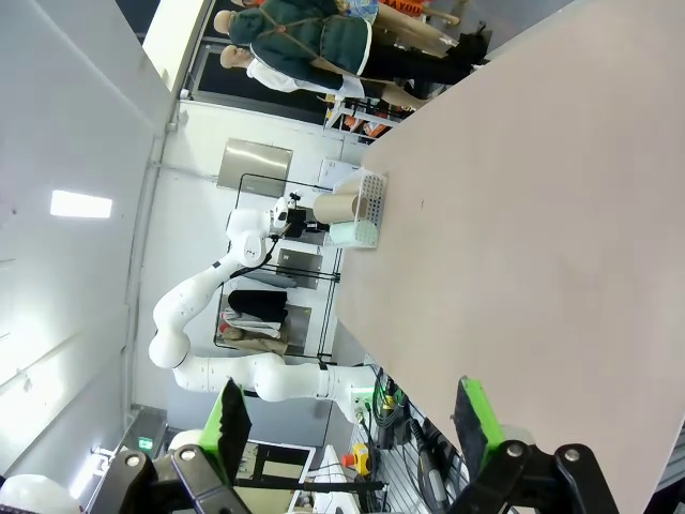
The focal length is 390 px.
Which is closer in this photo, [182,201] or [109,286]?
[109,286]

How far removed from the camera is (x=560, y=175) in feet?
1.262

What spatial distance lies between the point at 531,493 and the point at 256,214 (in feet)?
3.666

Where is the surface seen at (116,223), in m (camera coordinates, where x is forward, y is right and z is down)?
(3.158, -2.106, -0.450)

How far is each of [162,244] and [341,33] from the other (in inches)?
123.63

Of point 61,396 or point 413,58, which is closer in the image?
point 413,58

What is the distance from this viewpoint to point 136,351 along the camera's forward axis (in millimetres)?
4023

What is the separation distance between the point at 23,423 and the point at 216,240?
2.866m

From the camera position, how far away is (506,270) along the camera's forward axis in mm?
466

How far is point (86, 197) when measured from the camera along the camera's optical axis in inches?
95.72

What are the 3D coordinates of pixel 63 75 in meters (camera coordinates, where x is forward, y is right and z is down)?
(1.651, -1.651, -1.157)

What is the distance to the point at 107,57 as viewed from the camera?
2.070 meters

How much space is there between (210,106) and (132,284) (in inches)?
86.47

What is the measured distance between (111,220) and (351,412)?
9.709 ft

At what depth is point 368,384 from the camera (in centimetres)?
116.9

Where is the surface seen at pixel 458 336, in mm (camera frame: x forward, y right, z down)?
(556, 170, 96)

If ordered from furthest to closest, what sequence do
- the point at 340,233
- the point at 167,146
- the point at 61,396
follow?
the point at 167,146 → the point at 61,396 → the point at 340,233

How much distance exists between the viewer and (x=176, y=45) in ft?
11.382

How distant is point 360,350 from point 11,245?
2918 mm

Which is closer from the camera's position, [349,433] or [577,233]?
[577,233]

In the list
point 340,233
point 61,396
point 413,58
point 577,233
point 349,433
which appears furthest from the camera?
point 349,433

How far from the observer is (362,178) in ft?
3.295

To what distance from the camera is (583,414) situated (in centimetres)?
30.1
